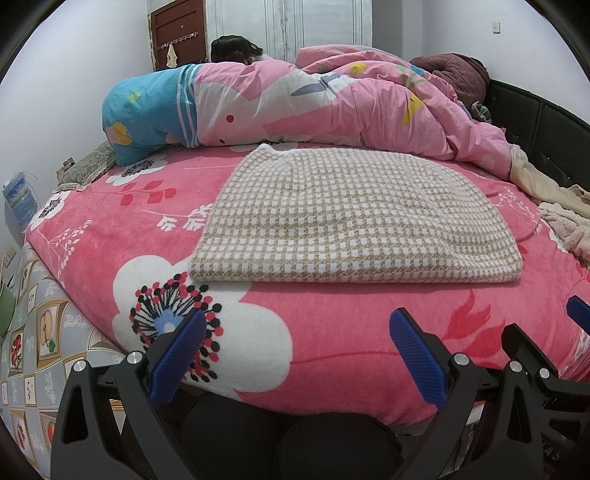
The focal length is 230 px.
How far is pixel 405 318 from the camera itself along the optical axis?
97 millimetres

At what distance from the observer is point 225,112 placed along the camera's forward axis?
42.9 centimetres

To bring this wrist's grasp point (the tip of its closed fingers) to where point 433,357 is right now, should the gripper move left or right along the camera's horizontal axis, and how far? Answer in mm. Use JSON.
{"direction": "right", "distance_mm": 54}

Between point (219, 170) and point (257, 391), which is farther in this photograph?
point (219, 170)

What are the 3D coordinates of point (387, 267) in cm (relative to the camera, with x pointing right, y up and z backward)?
(8.9, -1.8, -20.4)

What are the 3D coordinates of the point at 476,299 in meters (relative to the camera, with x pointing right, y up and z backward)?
(0.205, -0.057, -0.191)

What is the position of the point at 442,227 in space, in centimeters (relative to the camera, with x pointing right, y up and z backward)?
(17.4, 2.5, -22.8)

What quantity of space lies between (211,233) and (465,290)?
0.30 meters

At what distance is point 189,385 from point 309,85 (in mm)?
560

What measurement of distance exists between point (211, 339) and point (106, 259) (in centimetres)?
21.6

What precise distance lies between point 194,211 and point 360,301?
26.0cm

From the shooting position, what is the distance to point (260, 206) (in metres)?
0.27

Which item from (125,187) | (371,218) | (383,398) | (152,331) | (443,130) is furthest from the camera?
(443,130)

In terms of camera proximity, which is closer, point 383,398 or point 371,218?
point 383,398

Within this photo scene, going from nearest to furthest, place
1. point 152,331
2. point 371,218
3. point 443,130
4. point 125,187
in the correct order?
point 152,331, point 371,218, point 125,187, point 443,130

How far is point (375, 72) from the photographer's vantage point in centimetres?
56.1

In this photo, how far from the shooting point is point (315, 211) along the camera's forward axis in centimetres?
25.7

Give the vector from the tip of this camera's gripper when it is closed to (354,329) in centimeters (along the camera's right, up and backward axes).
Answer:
(5.1, -3.4, -5.1)

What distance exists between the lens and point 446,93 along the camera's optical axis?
0.69 metres

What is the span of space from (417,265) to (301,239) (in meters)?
0.12

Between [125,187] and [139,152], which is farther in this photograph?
[139,152]

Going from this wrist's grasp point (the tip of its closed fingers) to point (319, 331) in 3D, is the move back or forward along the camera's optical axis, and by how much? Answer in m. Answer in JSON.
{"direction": "forward", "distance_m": 0.051}

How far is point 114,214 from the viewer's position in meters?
0.33

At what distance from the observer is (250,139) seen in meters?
0.50

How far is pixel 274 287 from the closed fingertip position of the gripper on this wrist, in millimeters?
81

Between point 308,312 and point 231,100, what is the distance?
466mm

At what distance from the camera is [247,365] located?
169mm
